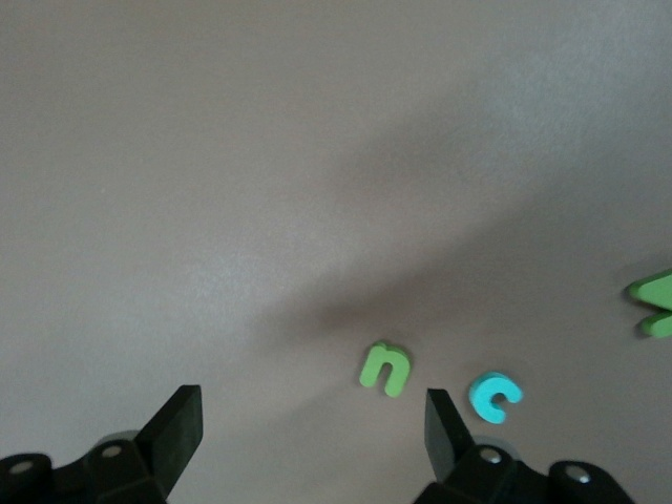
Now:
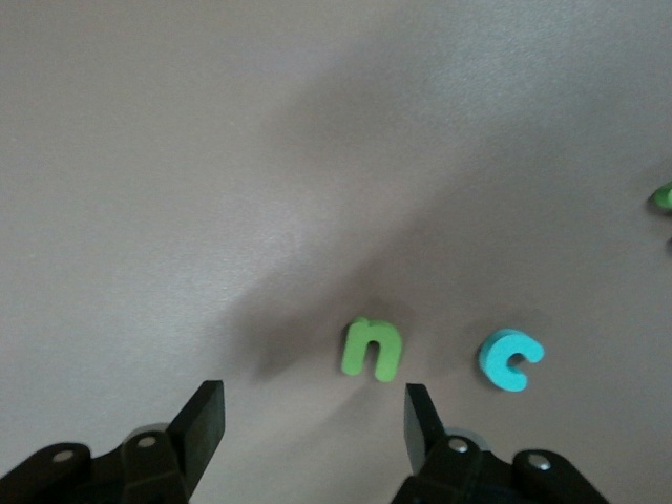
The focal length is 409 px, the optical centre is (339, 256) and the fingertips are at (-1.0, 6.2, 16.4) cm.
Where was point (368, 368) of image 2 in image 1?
[380, 383]
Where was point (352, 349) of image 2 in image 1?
[370, 366]
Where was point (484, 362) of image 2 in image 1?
[473, 396]
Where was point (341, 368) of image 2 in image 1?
[359, 379]
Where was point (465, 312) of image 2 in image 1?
[464, 352]
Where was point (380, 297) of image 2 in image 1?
[399, 328]
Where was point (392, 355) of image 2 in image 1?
[400, 376]
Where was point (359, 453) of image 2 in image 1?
[359, 451]
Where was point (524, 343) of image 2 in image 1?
[507, 386]
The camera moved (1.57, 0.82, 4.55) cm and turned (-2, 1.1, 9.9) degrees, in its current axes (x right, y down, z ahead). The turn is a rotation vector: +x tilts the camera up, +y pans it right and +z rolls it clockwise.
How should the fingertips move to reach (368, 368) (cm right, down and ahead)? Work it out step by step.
Match in image 1: (380, 383)
Lens distortion: small
Without the rotation = (380, 383) rotated by (2, -1.1, -9.9) degrees = (391, 359)
Parallax in x = 391 − 368 = 23 px
Pixels from centre = 391 − 339 = 52 px
Depth = (focal length × move right − pixels from centre × move ahead) / parallax = (409 × 1.57 − 52 × 4.55) / 23 = (642.13 − 236.6) / 23 = 405.53 / 23 = 17.6 cm
Right of the camera = (x − centre x) × depth / focal length = (368 − 339) × 17.6 / 409 = 1.2 cm
Down from the camera = (y − centre y) × depth / focal length = (368 − 256) × 17.6 / 409 = 4.8 cm
Offset = (right, down, depth) − fingertips = (1.2, 4.8, 17.6) − (-1.0, 6.2, 16.4) = (2.2, -1.4, 1.2) cm
Between the fingers? maybe
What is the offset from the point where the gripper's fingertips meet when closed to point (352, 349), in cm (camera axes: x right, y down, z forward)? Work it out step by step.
Match in image 1: (370, 366)
Lens distortion: small
Without the rotation = (370, 366) rotated by (2, -1.1, -9.9) degrees = (379, 345)
Parallax in x = 379 − 352 = 27 px
Pixels from centre = 379 − 339 = 40 px
Depth = (focal length × move right − pixels from centre × move ahead) / parallax = (409 × 1.57 − 40 × 4.55) / 27 = (642.13 − 182) / 27 = 460.13 / 27 = 17.0 cm
Right of the camera = (x − centre x) × depth / focal length = (352 − 339) × 17.0 / 409 = 0.5 cm
Down from the camera = (y − centre y) × depth / focal length = (349 − 256) × 17.0 / 409 = 3.9 cm
Offset = (right, down, depth) − fingertips = (0.5, 3.9, 17.0) − (-1.0, 6.2, 16.4) = (1.5, -2.3, 0.6) cm
Between the fingers? no
